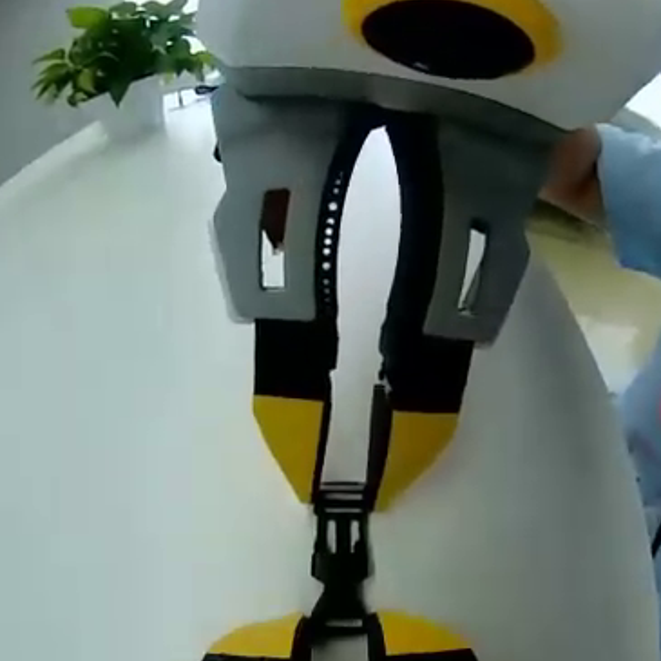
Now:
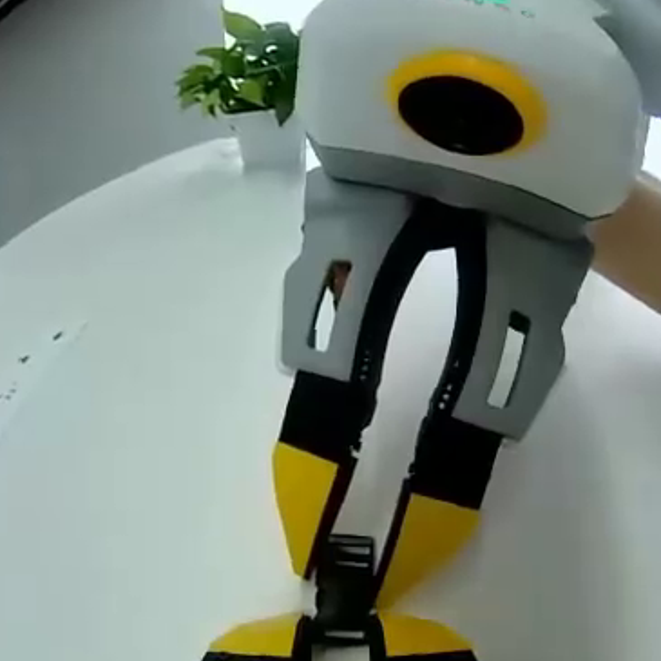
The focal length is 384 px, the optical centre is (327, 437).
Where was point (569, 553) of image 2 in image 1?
[114, 513]
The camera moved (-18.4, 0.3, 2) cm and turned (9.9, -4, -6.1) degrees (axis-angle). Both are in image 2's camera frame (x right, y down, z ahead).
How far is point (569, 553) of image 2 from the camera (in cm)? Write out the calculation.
Same point in image 1: (114, 513)
Lens distortion: too large to triangulate
Estimated depth ~ 12.6 cm
